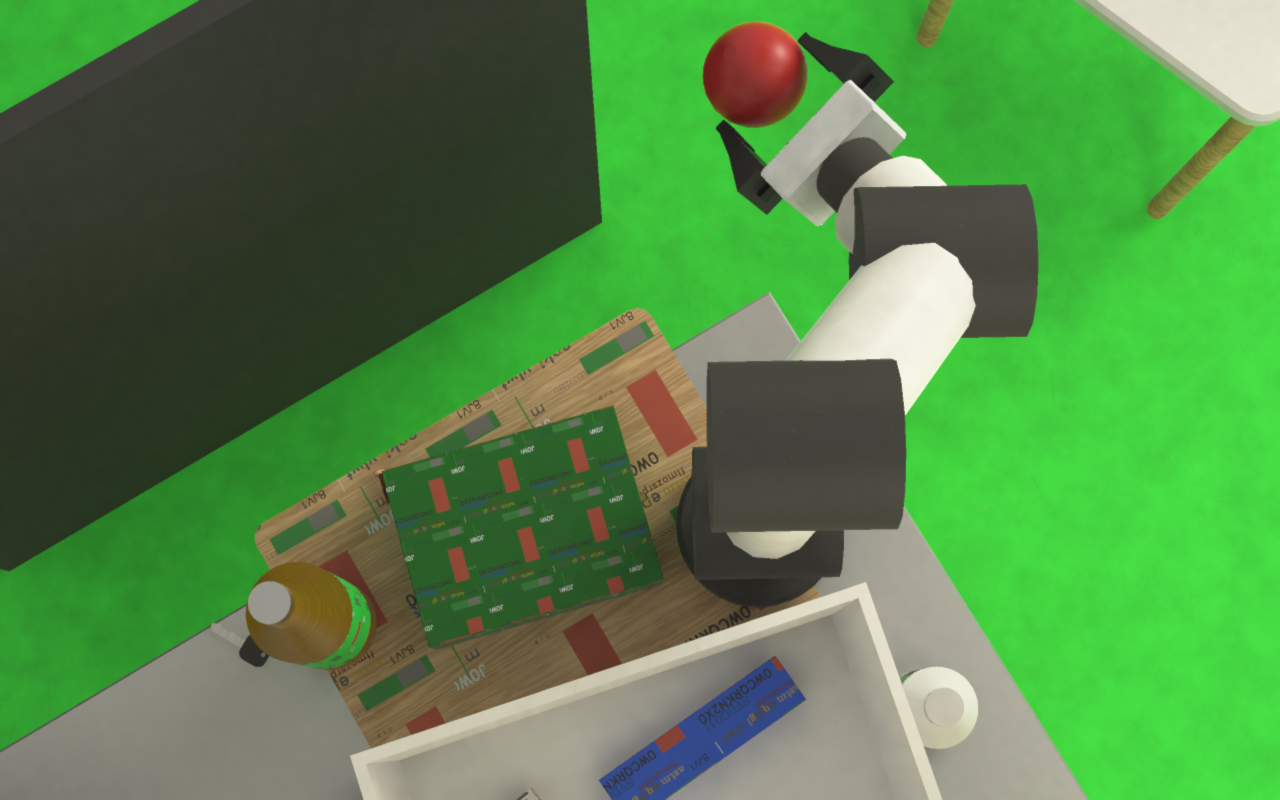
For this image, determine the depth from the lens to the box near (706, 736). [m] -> I'd say 1.71 m.
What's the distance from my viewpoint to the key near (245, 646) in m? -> Around 1.75 m.
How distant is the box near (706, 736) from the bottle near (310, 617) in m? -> Somewhere around 0.36 m.
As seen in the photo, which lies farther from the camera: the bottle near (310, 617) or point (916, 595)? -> Point (916, 595) is more distant.
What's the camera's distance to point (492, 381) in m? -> Roughly 2.71 m from the viewpoint.
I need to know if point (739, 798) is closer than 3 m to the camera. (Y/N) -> Y.
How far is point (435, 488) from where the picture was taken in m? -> Roughly 1.72 m.
